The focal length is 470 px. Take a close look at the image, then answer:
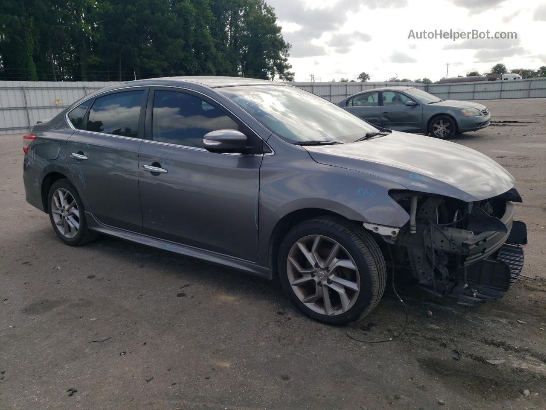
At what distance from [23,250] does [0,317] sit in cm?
168

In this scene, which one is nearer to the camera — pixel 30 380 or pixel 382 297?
pixel 30 380

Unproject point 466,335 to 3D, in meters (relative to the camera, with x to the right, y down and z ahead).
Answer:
(1.30, 0.88, 3.17)

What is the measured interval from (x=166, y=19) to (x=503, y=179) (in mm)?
51345

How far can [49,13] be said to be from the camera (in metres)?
42.7

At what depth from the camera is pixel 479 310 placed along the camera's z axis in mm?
3502

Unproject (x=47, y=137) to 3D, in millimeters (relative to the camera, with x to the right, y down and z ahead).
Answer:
(-2436, -725, 5059)

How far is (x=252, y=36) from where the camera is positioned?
68.4 meters

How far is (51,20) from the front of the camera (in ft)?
141

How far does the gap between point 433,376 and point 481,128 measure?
11267 mm

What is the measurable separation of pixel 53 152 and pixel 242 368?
338cm

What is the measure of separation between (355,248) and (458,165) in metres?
1.06

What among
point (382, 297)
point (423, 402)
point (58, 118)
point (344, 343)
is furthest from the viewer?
point (58, 118)

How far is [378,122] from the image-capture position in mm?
13094

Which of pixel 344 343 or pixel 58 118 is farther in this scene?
pixel 58 118

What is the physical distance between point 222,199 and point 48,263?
223 cm

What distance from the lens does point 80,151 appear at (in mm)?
4672

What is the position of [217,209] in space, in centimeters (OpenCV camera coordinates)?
(-43, 4, 366)

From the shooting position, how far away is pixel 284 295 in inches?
152

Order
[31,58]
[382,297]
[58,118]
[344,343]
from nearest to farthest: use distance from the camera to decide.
[344,343], [382,297], [58,118], [31,58]

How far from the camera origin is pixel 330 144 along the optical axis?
360cm

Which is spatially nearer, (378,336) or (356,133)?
(378,336)

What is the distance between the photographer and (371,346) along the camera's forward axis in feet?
10.00
